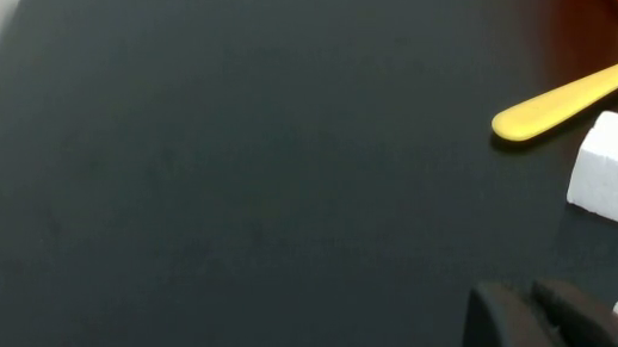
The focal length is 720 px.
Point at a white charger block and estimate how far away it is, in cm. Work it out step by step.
Pixel: (595, 189)
Opposite edges: (595, 123), (595, 212)
Size in pixels = 212 - 123 = 89 px
True size ≈ 4.0 cm
Distance from the camera = focal length × true size / size in pixels = 720 × 4.0 / 89 = 32.4 cm
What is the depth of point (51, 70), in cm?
46.7
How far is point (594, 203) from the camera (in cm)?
32.3
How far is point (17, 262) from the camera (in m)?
0.348
